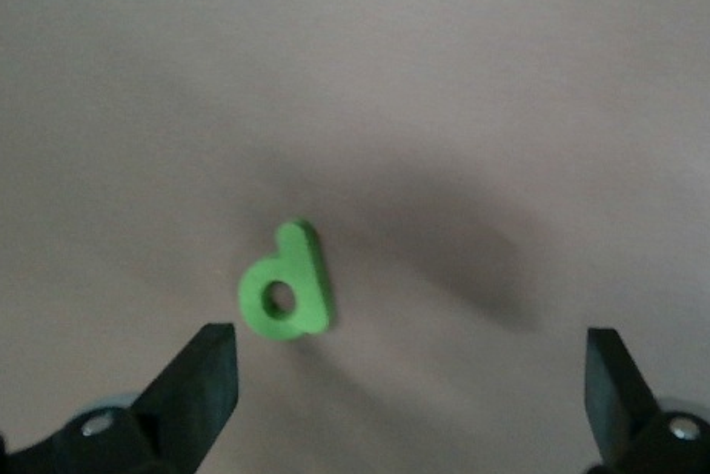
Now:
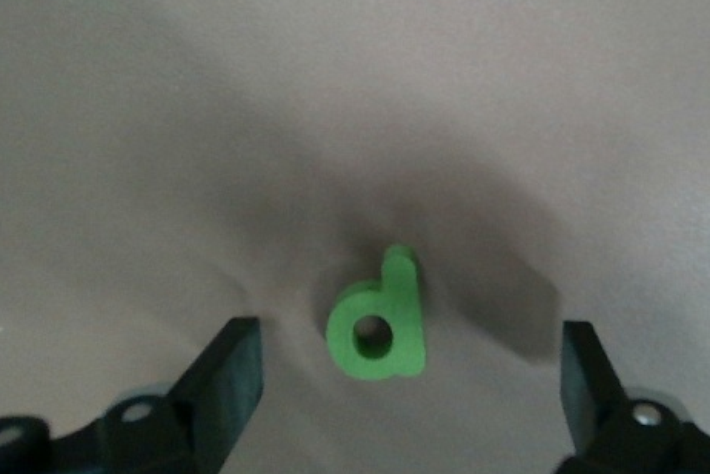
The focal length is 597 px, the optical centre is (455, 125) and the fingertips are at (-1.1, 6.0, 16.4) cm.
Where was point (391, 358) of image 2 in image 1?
[298, 317]
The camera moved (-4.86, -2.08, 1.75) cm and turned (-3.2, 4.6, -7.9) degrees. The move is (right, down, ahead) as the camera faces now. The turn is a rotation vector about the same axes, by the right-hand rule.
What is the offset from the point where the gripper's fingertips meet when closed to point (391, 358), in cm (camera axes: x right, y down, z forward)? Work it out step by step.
In image 1: (298, 317)
Lens distortion: small
Without the rotation = (298, 317) rotated by (3.2, -4.6, 7.9) degrees = (225, 259)
Parallax in x = 225 − 391 = -166 px
Pixels from centre = 225 − 455 = -230 px
Depth = (focal length × move right − pixels from centre × move ahead) ÷ parallax = (597 × (-4.86) − (-230) × 1.75) ÷ (-166) = (-2901.42 − (-402.5)) ÷ (-166) = -2498.92 ÷ (-166) = 15.1 cm
Right of the camera = (x − centre x) × depth ÷ focal length = (391 − 455) × 15.1 ÷ 597 = -1.6 cm
Down from the camera = (y − centre y) × depth ÷ focal length = (358 − 125) × 15.1 ÷ 597 = 5.9 cm
From the fingertips = (right, down, depth) − fingertips = (-1.6, 5.9, 15.1) − (-1.1, 6.0, 16.4) = (-0.5, -0.1, -1.3) cm
Between the fingers? yes
